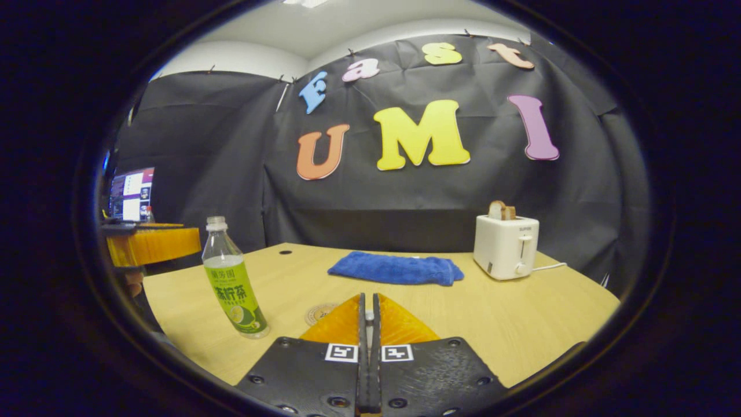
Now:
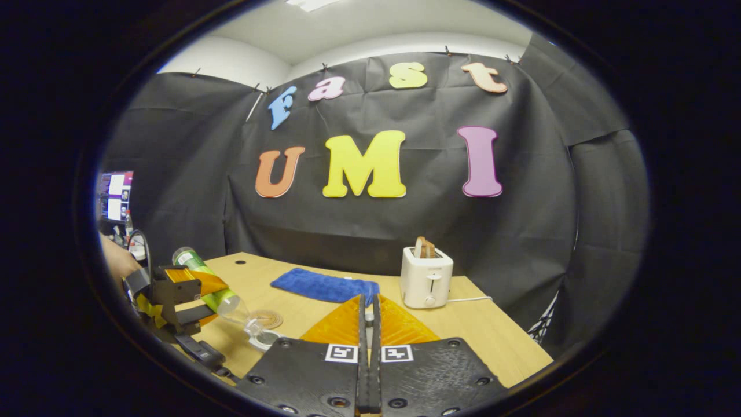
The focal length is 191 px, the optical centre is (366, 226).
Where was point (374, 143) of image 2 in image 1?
[428, 112]
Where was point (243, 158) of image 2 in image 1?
[279, 145]
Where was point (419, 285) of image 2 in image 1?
[509, 250]
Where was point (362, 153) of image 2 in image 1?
[416, 122]
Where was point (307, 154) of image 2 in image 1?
[352, 130]
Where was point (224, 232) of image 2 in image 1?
[264, 224]
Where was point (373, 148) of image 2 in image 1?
[428, 117]
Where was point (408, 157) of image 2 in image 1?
[464, 125]
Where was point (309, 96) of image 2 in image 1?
[343, 78]
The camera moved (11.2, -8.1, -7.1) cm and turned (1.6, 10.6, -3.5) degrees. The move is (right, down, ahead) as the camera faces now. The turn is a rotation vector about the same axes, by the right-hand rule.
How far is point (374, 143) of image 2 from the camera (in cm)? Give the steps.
In image 1: (428, 112)
Lens distortion: too large to triangulate
Depth by eye ≈ 69.2 cm
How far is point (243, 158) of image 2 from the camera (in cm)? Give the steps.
In image 1: (279, 145)
Lens distortion: too large to triangulate
Depth by eye ≈ 95.8 cm
